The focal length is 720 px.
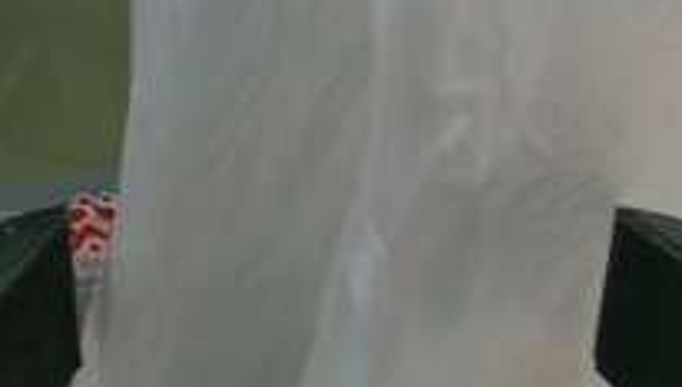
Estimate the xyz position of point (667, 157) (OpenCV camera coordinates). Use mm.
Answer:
(68, -8, 159)

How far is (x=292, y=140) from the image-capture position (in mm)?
117

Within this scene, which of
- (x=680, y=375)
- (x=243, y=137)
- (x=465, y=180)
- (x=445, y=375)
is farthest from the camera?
(x=445, y=375)

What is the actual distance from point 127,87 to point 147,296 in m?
0.035

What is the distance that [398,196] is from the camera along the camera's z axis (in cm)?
13.3

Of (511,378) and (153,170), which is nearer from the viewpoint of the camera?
(153,170)

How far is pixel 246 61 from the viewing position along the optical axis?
0.342 feet

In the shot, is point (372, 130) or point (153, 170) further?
point (372, 130)

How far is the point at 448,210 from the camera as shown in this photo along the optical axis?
13.8 cm

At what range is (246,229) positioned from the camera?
123 millimetres

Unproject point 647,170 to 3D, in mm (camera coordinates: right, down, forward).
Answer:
(64, -5, 157)

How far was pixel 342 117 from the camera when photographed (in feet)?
0.399

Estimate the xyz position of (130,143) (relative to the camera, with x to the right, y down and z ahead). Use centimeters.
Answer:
(-2.9, -0.7, 9.9)

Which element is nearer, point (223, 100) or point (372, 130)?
point (223, 100)

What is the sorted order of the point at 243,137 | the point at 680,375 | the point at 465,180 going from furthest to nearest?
1. the point at 465,180
2. the point at 243,137
3. the point at 680,375

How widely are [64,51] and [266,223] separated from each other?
44mm

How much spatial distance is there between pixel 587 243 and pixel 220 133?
0.282 ft

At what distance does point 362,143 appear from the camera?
0.417ft

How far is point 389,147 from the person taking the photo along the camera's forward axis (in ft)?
0.423

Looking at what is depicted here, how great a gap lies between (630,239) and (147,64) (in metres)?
0.077

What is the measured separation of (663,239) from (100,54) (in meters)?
0.086

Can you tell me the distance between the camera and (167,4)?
0.113 meters

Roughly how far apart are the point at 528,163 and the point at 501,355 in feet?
0.150
